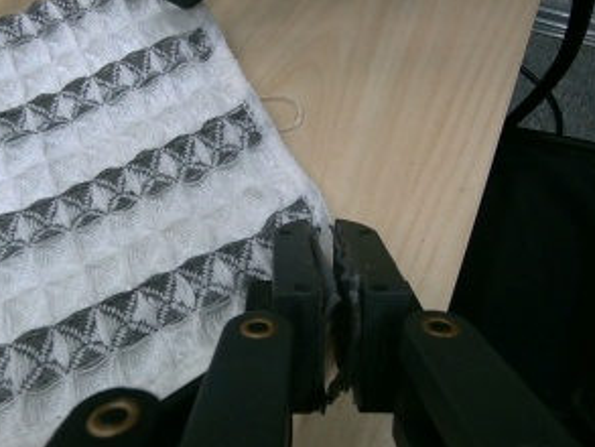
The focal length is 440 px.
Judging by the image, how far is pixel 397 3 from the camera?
15.7 centimetres

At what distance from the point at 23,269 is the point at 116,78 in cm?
6.4

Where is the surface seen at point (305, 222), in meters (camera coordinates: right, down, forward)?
(0.002, 0.000, 0.108)

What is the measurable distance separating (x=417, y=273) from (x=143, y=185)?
0.076 m

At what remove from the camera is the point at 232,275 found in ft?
0.356

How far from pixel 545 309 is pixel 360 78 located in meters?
0.141

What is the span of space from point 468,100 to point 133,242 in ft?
0.353

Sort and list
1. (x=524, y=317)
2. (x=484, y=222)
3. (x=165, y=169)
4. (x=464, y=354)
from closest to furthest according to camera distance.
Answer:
1. (x=464, y=354)
2. (x=165, y=169)
3. (x=524, y=317)
4. (x=484, y=222)

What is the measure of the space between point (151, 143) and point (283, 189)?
0.041 metres

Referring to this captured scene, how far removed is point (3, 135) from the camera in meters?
0.126

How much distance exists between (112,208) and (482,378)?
0.097 metres

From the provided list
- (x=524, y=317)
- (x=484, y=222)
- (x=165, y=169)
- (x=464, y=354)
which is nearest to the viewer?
(x=464, y=354)

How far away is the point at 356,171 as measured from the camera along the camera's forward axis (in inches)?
5.02

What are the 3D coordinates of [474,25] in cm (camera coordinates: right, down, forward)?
(6.1, -6.8, 15.2)

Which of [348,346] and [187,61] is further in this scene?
[187,61]

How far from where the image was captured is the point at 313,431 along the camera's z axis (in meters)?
0.097

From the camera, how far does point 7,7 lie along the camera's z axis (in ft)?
0.532

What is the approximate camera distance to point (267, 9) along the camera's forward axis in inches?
6.22

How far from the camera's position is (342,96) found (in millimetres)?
139

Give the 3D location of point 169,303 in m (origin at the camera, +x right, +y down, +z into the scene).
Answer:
(-0.031, 0.019, 0.105)

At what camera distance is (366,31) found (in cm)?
15.2

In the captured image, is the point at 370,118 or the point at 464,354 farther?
the point at 370,118

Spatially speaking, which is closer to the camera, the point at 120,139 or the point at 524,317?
the point at 120,139
